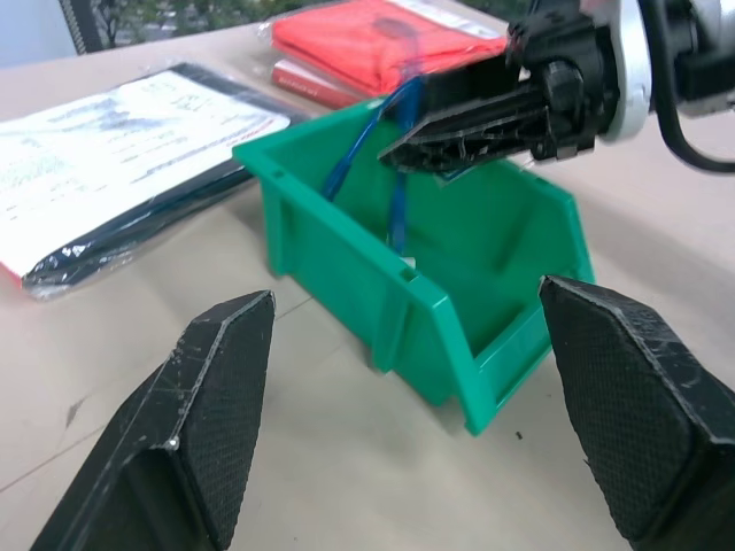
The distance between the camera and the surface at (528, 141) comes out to 7.4 in.
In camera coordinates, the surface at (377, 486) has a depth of 7.5 in.
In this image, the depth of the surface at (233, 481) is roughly 2.8 in.
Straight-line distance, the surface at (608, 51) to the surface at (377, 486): 7.7 in.
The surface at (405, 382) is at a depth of 9.0 in.
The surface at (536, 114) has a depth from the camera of 7.0 in.
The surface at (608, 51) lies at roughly 6.5 in from the camera.
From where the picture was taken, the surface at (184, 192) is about 11.3 in away.
